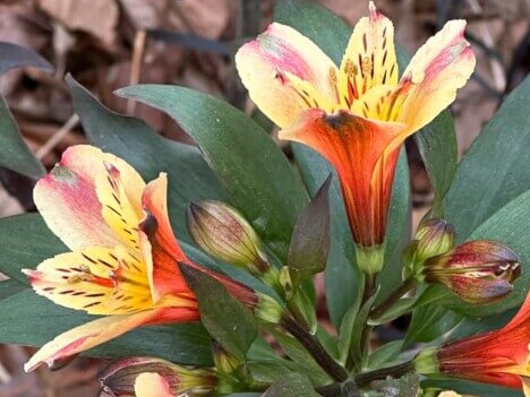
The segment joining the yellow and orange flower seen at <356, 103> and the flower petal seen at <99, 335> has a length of 2.9 inches.
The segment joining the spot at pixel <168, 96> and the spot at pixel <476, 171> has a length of 3.4 inches.
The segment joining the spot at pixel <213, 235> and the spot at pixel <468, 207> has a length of 3.2 inches.
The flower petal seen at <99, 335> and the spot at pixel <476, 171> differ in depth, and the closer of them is the flower petal seen at <99, 335>.
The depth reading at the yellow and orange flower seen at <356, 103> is 12.1 inches.
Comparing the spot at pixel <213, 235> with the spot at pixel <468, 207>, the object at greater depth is the spot at pixel <468, 207>.
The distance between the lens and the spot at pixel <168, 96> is 13.7 inches.
